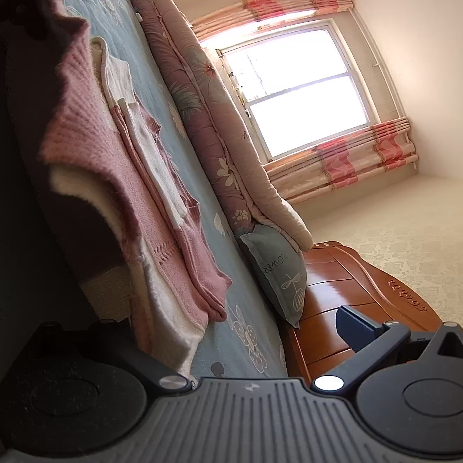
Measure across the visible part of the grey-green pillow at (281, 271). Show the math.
True size ≈ 41.2 cm
Edge pixels: (259, 224), (301, 314)
Size in the image = √((301 - 259)² + (314 - 224)²) = 99 px
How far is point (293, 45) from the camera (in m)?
2.275
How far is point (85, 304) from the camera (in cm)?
15.0
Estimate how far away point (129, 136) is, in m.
0.321
